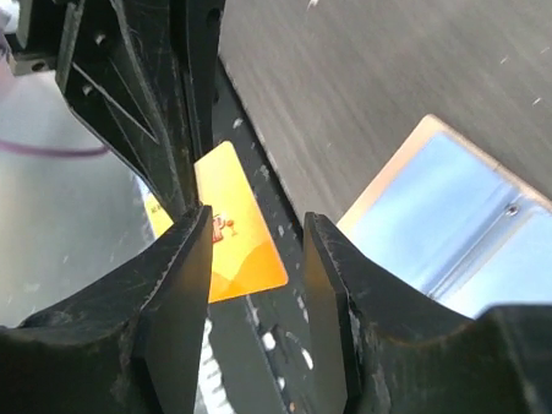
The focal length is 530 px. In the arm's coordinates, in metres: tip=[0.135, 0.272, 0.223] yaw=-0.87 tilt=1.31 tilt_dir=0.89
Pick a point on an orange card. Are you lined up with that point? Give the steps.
Orange card: pixel (247, 272)
Spot straight below the gripper: (463, 290)
Gap right in the image ≈ -0.030 m
Gap up in the image ≈ -0.008 m (as if seen from straight overhead; perspective puts the point's pixel above the landing spot)
Image right, in the arm's axes = (cos(yaw), sin(yaw)) = (cos(-0.87), sin(-0.87)) = (0.645, -0.764)
Image up, in the arm's axes = (-sin(yaw), cos(yaw)) = (0.764, 0.645)
Move = gap right * image right + gap up * image up = -0.030 * (0.645, -0.764) + (-0.008) * (0.764, 0.645) = (-0.025, 0.018) m
Target = tip + move = (0.135, 0.272) + (-0.025, 0.018) = (0.110, 0.290) m
Distance to move = sqrt((-0.025)^2 + 0.018^2) = 0.031 m
Lined up (within 0.02 m)? 0.031 >= 0.02, so no
